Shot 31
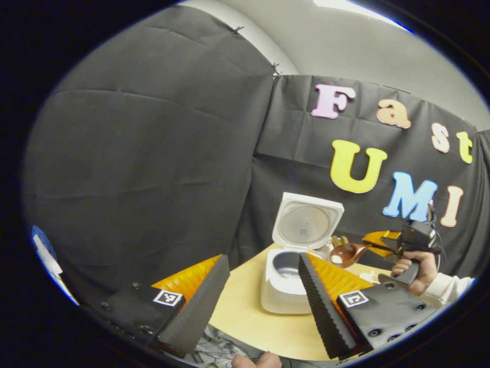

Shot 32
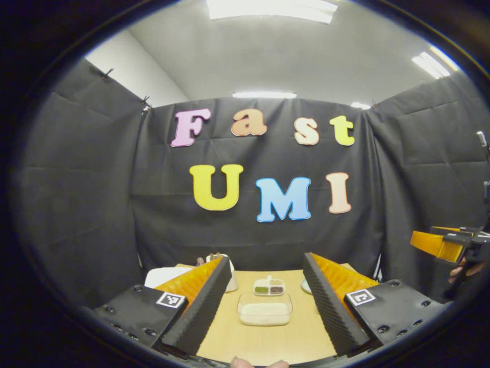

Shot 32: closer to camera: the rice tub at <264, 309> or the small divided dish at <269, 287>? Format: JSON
{"answer": "rice tub"}
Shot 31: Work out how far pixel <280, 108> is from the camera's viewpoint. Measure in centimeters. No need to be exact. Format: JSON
{"answer_cm": 117}
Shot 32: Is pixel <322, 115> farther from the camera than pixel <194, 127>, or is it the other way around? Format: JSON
{"answer": "pixel <194, 127>"}
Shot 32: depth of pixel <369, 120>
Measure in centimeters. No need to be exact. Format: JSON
{"answer_cm": 80}
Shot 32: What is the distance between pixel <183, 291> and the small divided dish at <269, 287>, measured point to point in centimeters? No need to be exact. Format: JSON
{"answer_cm": 88}
